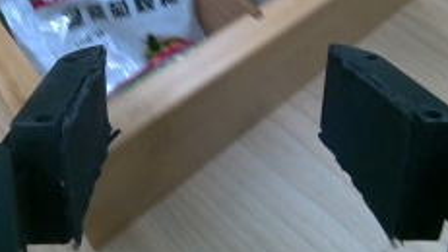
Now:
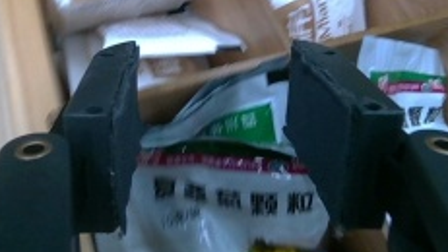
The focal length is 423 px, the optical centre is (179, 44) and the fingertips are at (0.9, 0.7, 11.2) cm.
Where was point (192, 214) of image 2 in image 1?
[98, 34]
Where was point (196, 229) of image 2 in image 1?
[104, 44]
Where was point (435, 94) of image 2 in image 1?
out of view
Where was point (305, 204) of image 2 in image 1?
out of view
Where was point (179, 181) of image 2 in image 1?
[81, 7]
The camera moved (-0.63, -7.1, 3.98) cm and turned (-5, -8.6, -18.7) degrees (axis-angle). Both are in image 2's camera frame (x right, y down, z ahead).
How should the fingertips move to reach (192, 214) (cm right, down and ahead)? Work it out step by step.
In image 1: (98, 34)
Lens distortion: small
With the camera's turn undone = (98, 34) rotated by (5, 8.6, 18.7) degrees = (174, -17)
Disparity in y = -17 − 214 = -231 px
Pixels from centre = -17 − 44 = -61 px
Depth = (focal length × move down − pixels from centre × move ahead) / disparity = (423 × (-7.1) − (-61) × 3.98) / (-231) = (-3003.3 − (-242.78)) / (-231) = -2760.52 / (-231) = 12.0 cm
Right of the camera = (x − centre x) × depth / focal length = (192 − 179) × 12.0 / 423 = 0.4 cm
Down from the camera = (y − centre y) × depth / focal length = (214 − 44) × 12.0 / 423 = 4.8 cm
From the fingertips = (right, down, depth) − fingertips = (0.4, 4.8, 12.0) − (0.9, 0.7, 11.2) = (-0.5, 4.1, 0.8) cm
Is that point where the fingertips would close? no
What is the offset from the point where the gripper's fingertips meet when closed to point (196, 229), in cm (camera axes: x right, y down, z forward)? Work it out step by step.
In image 1: (104, 44)
Lens distortion: small
With the camera's turn undone = (104, 44) rotated by (5, 8.6, 18.7) degrees = (177, -6)
Disparity in y = -6 − 229 = -235 px
Pixels from centre = -6 − 44 = -50 px
Depth = (focal length × move down − pixels from centre × move ahead) / disparity = (423 × (-7.1) − (-50) × 3.98) / (-235) = (-3003.3 − (-199)) / (-235) = -2804.3 / (-235) = 11.9 cm
Right of the camera = (x − centre x) × depth / focal length = (196 − 179) × 11.9 / 423 = 0.5 cm
Down from the camera = (y − centre y) × depth / focal length = (229 − 44) × 11.9 / 423 = 5.2 cm
From the fingertips = (right, down, depth) − fingertips = (0.5, 5.2, 11.9) − (0.9, 0.7, 11.2) = (-0.4, 4.5, 0.7) cm
Is that point where the fingertips would close? no
